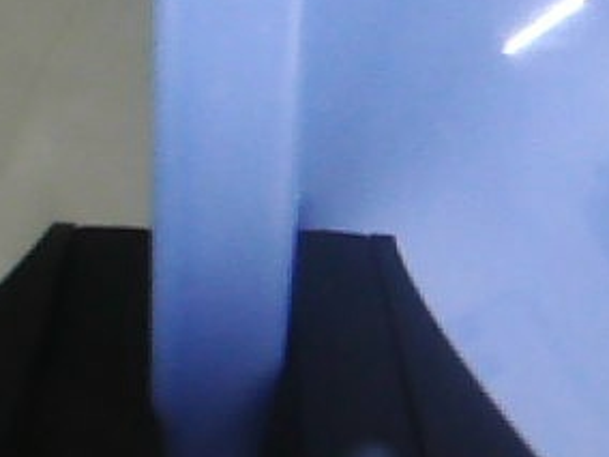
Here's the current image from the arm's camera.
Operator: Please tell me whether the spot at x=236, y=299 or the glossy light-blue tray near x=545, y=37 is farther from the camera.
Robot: The glossy light-blue tray near x=545, y=37.
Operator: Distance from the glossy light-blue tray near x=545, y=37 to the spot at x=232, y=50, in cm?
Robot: 9.9 centimeters.
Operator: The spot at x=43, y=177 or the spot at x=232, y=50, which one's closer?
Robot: The spot at x=232, y=50.
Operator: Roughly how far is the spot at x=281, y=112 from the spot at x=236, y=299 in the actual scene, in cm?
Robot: 1.7 centimeters.
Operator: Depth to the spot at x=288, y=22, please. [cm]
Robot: 8.9 centimeters.
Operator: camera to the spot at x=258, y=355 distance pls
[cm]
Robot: 9.6 centimeters.
